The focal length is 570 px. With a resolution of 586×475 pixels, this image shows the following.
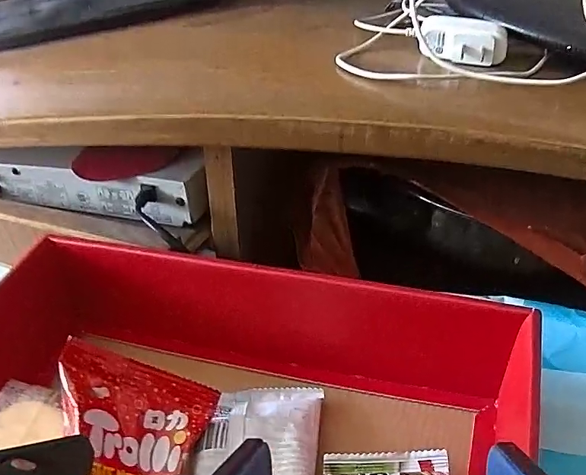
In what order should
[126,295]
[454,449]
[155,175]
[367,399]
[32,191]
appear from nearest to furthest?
[454,449] → [367,399] → [126,295] → [155,175] → [32,191]

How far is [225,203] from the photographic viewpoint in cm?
35.7

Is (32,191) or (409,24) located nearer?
(409,24)

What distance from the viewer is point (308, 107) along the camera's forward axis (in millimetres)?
286

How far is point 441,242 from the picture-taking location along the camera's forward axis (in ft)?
1.291

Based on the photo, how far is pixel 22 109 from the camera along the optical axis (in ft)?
1.107

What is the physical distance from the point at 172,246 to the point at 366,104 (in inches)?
5.82

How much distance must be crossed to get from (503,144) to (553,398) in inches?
5.49

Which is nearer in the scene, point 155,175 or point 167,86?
point 167,86

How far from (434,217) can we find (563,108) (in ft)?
0.435

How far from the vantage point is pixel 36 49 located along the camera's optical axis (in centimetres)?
47.5

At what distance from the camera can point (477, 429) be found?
26.2 centimetres

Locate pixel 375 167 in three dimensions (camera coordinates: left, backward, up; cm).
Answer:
(-5.3, -36.9, 4.7)

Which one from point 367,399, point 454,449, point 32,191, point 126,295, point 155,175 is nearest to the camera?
point 454,449

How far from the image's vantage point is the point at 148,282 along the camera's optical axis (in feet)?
1.002

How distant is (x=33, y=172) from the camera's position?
0.418 meters

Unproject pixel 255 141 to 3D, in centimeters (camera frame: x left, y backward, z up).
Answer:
(2.0, -28.5, 4.9)

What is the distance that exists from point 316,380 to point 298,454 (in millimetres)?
60

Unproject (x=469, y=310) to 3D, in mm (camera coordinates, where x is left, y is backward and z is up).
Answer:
(-80, -249, -33)

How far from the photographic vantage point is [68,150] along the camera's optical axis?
419 mm

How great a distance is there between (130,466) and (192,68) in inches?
9.65

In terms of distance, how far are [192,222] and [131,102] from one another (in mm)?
96
